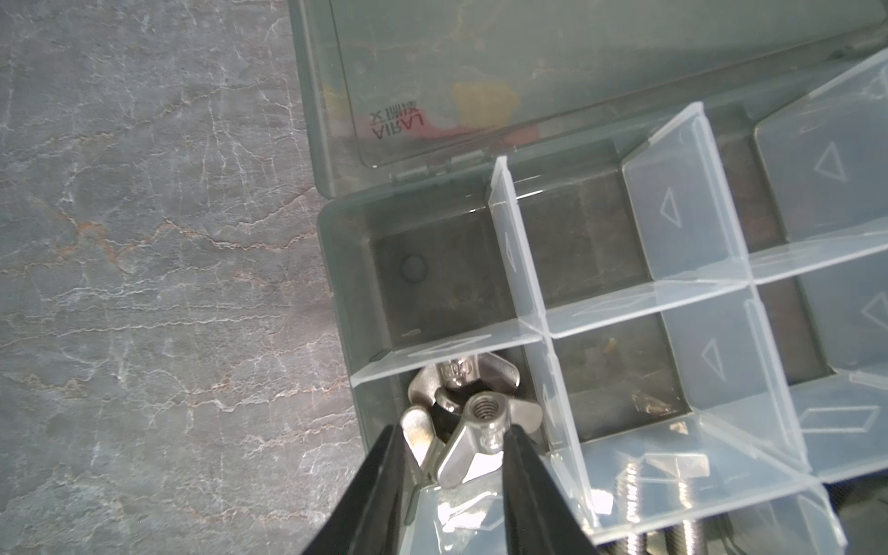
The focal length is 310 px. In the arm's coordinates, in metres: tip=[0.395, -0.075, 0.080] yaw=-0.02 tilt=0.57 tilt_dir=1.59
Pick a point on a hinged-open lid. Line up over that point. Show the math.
Hinged-open lid: pixel (436, 83)
Spot straight below the gripper: (449, 399)
Gap right in the image: about -0.007 m
Gap up in the image: about 0.154 m
Image right, in the arm's axes = (cos(yaw), sin(yaw)) = (cos(-0.02), sin(-0.02)) = (1.000, -0.020)
Image up, in the arm's axes = (-sin(yaw), cos(yaw)) = (0.020, 1.000)
Move = gap right * image right + gap up * image up = -0.007 * (1.000, -0.020) + 0.154 * (0.020, 1.000) = (-0.004, 0.154) m
Goal = tip + move = (0.395, -0.075) + (-0.004, 0.154) = (0.391, 0.079) m
Distance to move = sqrt((-0.004)^2 + 0.154^2) = 0.154 m
Lined up already (within 0.02 m)? 0.154 >= 0.02, so no
